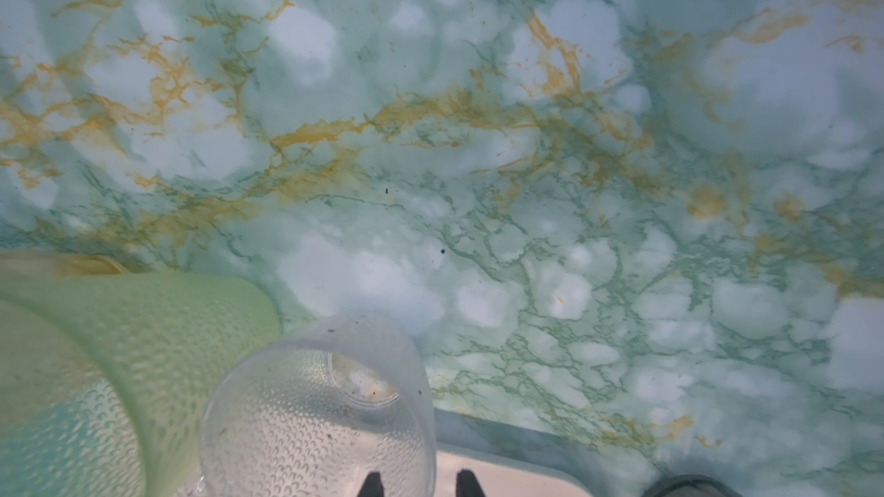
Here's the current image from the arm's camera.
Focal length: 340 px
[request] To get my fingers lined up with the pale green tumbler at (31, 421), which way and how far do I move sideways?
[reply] Estimate: 13.4 cm to the left.
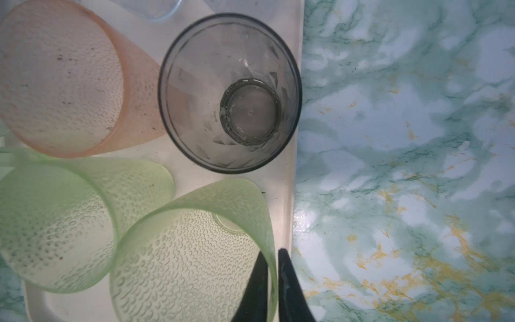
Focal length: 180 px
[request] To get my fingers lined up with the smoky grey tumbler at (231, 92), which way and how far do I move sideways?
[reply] Estimate: 3.4 cm to the left.
